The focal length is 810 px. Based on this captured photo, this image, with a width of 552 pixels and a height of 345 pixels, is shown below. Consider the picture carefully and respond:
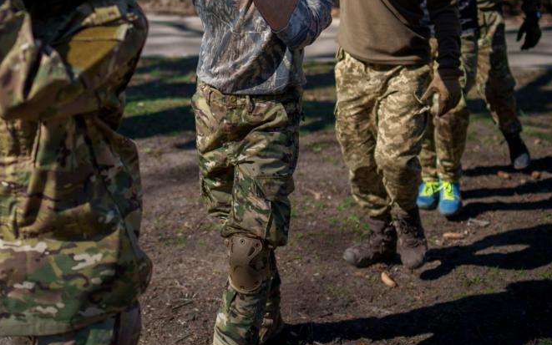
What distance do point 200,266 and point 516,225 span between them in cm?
252

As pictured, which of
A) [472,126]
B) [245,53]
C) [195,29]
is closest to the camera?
[245,53]

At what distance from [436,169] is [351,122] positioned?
1643 millimetres

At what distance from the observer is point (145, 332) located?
179 inches

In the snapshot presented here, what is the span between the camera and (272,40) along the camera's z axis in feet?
12.1

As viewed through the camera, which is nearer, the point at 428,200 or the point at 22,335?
the point at 22,335

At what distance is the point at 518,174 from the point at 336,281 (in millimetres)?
3001

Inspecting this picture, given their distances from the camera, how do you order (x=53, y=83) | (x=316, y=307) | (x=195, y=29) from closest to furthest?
(x=53, y=83)
(x=316, y=307)
(x=195, y=29)

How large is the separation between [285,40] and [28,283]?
1496 mm

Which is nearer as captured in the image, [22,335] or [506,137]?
[22,335]

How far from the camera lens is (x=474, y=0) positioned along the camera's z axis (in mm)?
6657

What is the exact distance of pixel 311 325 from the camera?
4.62m

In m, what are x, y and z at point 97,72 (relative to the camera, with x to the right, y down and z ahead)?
(-0.54, -0.30, 2.43)

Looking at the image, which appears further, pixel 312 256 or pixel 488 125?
pixel 488 125

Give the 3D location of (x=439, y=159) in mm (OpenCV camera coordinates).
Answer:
(1289, -101, 6409)

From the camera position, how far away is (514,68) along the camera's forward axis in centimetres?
1172

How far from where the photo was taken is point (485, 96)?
7.25 m

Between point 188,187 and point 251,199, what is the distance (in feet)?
10.9

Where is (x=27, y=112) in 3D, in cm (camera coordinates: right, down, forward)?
(-72, -17, 235)

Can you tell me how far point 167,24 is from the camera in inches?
621

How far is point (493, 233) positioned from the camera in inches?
241

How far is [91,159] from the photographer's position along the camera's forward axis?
2.64 m

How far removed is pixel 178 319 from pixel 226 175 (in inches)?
46.1
